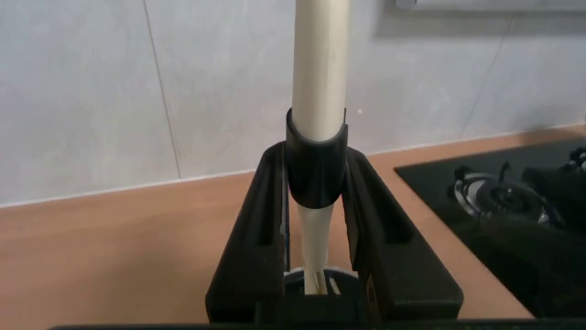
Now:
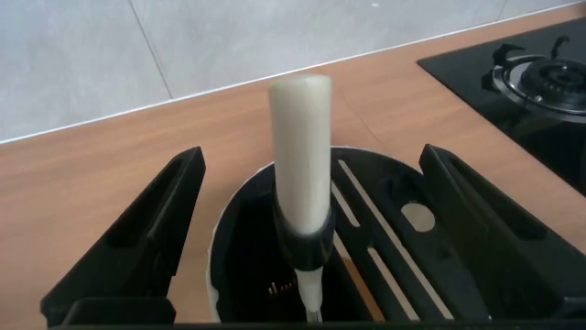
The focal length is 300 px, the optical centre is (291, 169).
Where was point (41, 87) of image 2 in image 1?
[68, 159]
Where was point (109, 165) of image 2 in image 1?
[117, 238]
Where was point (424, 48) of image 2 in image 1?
[399, 156]
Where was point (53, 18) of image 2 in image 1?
[98, 109]
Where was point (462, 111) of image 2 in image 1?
[430, 218]
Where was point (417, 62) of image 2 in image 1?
[395, 169]
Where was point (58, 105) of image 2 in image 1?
[77, 175]
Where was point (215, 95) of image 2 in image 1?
[219, 180]
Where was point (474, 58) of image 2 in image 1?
[441, 170]
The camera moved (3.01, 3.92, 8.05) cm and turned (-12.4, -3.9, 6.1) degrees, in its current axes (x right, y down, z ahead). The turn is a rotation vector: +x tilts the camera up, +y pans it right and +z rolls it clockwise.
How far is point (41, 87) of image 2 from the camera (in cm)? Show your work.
Match in image 1: (68, 159)
Lens distortion: small
With the camera's turn undone = (68, 159) rotated by (12.4, 3.9, -6.1) degrees = (91, 117)
Shift in x = 91 - 41 = 50 px
Pixels from centre = 91 - 291 = -200 px
Depth = (focal length * move right - pixels from centre * move ahead) / shift = (300 * 3.01 - (-200) * 8.05) / 50 = (903 - (-1610)) / 50 = 2513 / 50 = 50.3 cm
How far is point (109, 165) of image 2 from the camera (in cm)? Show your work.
Match in image 1: (117, 238)
Lens distortion: small
With the camera's turn undone = (117, 238) rotated by (12.4, 3.9, -6.1) degrees = (152, 187)
Shift in x = 152 - 109 = 43 px
Pixels from centre = 152 - 291 = -139 px
Depth = (focal length * move right - pixels from centre * move ahead) / shift = (300 * 3.01 - (-139) * 8.05) / 43 = (903 - (-1118.95)) / 43 = 2021.95 / 43 = 47.0 cm
